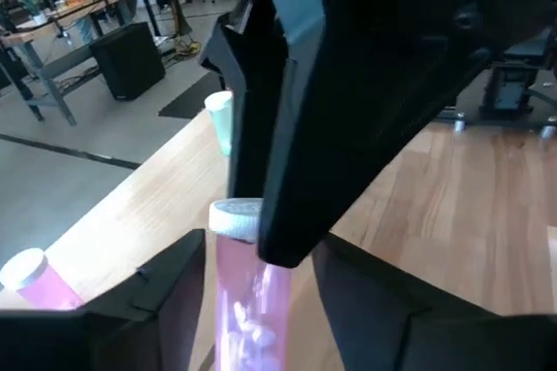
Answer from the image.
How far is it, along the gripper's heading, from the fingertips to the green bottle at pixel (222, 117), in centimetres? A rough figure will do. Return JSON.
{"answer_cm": 23}
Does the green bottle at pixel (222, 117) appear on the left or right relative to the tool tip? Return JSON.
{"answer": "left"}
